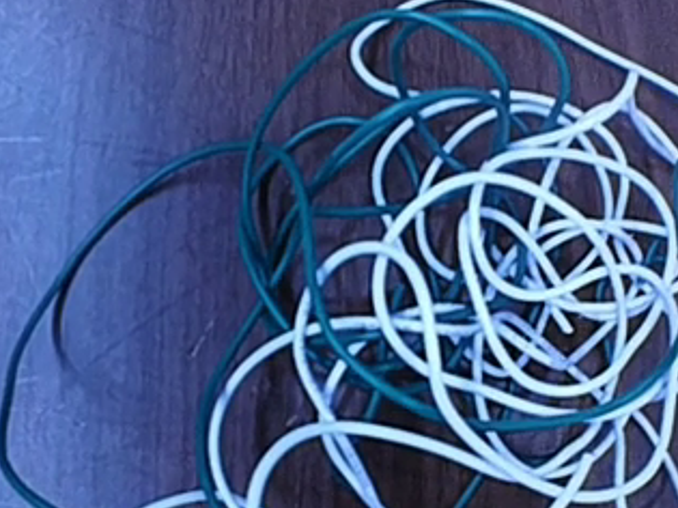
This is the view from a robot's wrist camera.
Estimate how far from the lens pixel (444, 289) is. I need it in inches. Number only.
6.0

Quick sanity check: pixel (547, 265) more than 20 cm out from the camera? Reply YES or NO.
NO.

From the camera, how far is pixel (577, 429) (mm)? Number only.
154

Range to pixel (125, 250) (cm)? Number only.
15.3

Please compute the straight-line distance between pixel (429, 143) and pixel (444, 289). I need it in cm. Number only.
3.1

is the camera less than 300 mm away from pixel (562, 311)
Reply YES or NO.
YES.

